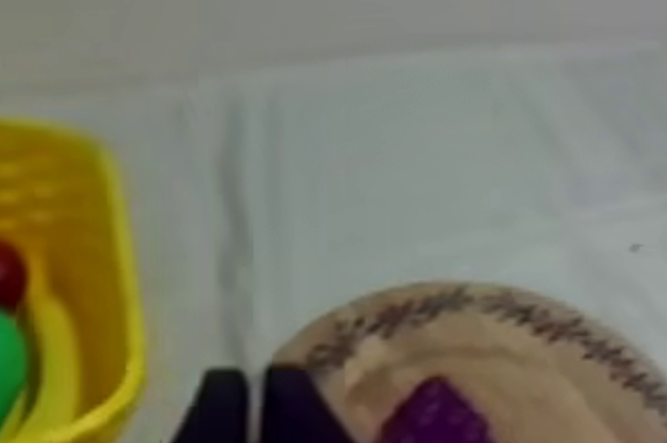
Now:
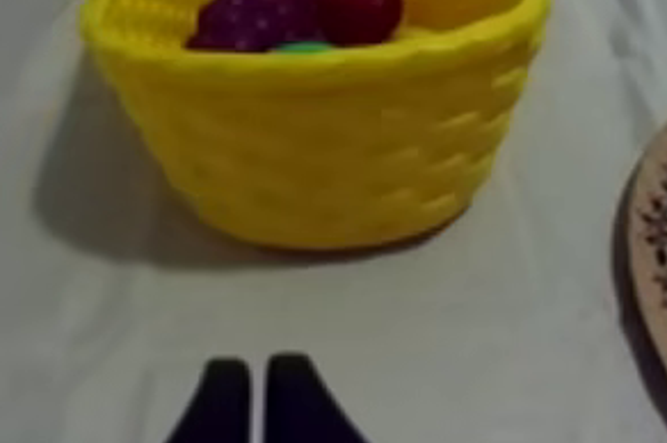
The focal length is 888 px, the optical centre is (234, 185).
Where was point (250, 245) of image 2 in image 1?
out of view
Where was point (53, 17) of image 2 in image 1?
out of view
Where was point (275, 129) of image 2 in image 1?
out of view
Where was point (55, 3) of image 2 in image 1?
out of view
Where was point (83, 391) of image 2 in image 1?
out of view
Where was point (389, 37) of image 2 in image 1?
[28, 299]
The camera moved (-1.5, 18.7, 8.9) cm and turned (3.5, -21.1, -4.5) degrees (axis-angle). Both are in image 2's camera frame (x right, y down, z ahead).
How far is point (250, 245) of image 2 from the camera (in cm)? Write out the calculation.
In image 1: out of view, so can't triangulate
Estimated depth ≈ 40.2 cm
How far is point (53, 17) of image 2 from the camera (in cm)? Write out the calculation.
In image 1: out of view, so can't triangulate
Estimated depth ≈ 59.2 cm
